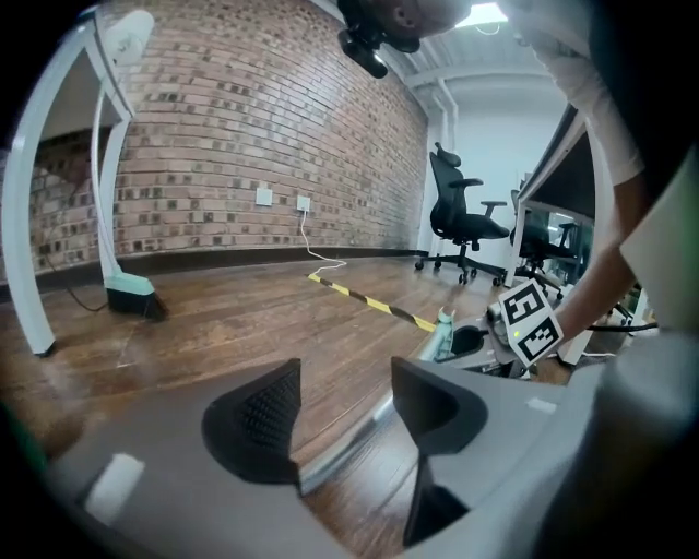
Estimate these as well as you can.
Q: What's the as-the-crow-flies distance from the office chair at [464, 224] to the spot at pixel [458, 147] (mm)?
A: 1701
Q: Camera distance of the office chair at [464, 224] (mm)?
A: 990
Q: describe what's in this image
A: A fisheye view past dark gripper jaws shows a person leaning over a room with a wood-look floor, a brick wall, a green broom, black chairs and white-legged desks.
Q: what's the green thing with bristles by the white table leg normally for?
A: sweeping floors
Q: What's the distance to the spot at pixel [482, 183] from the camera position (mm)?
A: 751
